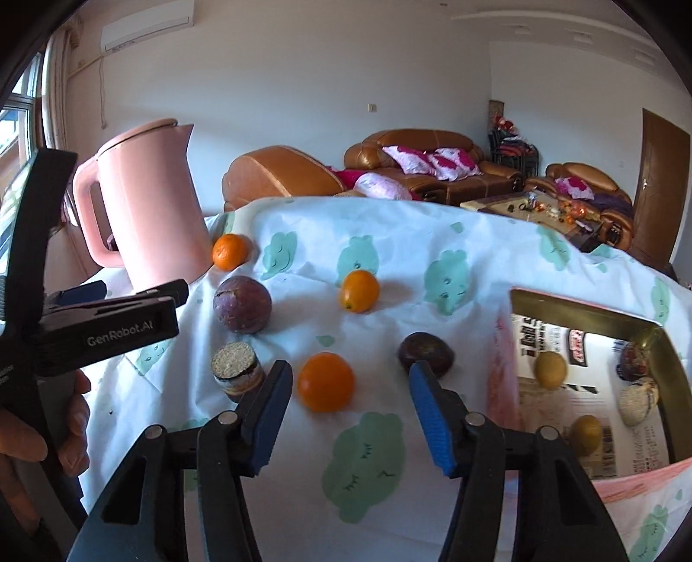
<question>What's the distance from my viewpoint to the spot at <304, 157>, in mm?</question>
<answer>approx. 1139 millimetres</answer>
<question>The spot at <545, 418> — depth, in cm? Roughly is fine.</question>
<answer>approx. 13 centimetres</answer>
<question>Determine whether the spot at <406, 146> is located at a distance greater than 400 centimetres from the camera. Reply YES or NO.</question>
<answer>NO</answer>
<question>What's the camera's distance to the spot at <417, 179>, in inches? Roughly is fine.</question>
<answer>approx. 75 inches</answer>
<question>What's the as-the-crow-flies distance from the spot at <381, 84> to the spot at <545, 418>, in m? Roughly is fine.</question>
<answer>approx. 3.10 metres</answer>
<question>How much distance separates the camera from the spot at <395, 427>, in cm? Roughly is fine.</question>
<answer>approx. 15 centimetres</answer>
